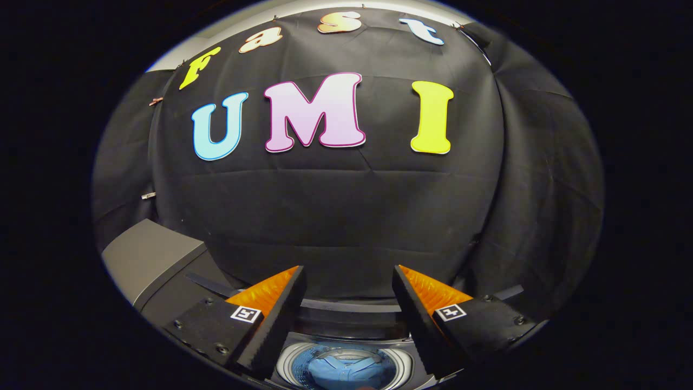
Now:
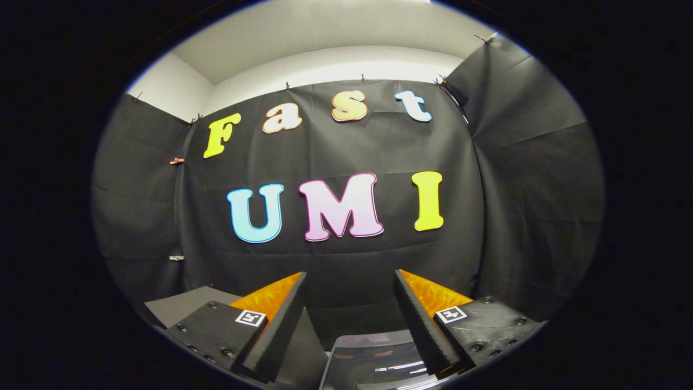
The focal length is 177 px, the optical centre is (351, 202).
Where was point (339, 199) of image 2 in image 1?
[309, 100]
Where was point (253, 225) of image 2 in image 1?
[212, 140]
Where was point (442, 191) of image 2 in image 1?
[452, 110]
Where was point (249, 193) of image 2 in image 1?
[212, 107]
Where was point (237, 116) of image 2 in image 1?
[217, 49]
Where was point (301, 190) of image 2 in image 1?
[267, 94]
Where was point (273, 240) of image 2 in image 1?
[231, 154]
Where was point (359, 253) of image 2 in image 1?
[331, 171]
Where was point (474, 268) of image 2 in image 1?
[478, 225]
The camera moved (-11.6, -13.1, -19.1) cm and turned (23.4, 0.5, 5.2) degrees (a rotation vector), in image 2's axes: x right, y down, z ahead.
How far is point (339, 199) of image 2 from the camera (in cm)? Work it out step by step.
Same point in image 1: (309, 100)
Lens distortion: too large to triangulate
Depth ~ 80.7 cm
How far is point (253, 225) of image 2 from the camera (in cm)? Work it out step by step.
Same point in image 1: (212, 140)
Lens distortion: too large to triangulate
Depth ~ 79.0 cm
